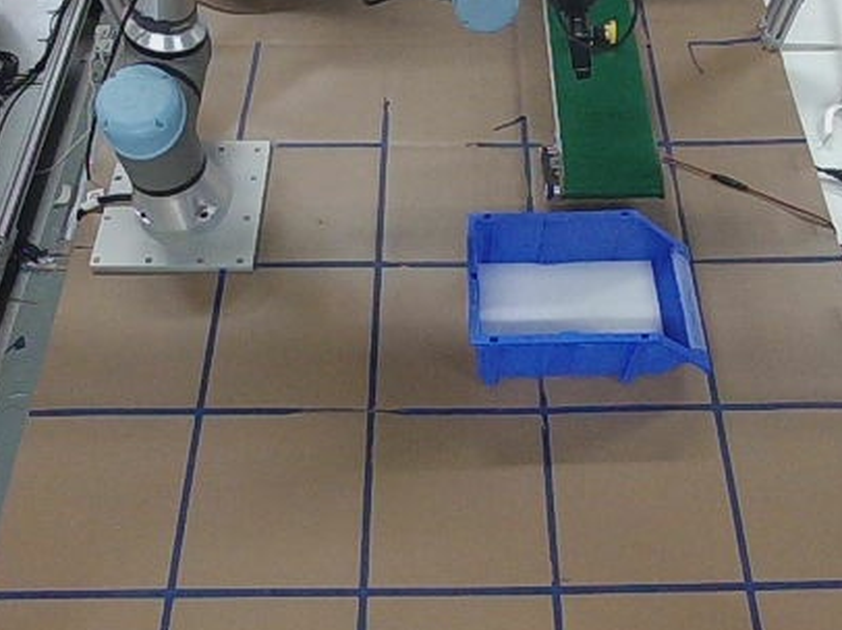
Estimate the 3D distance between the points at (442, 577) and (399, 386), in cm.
26.5
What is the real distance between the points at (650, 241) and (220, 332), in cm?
64.0
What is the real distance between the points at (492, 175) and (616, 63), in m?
0.291
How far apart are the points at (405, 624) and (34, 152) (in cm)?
186.9
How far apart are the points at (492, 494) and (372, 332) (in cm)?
29.2
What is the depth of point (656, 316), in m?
1.091
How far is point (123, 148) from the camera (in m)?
1.043
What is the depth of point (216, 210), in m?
1.196
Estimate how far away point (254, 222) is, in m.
1.212
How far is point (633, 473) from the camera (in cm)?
101.4
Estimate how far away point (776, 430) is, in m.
1.039
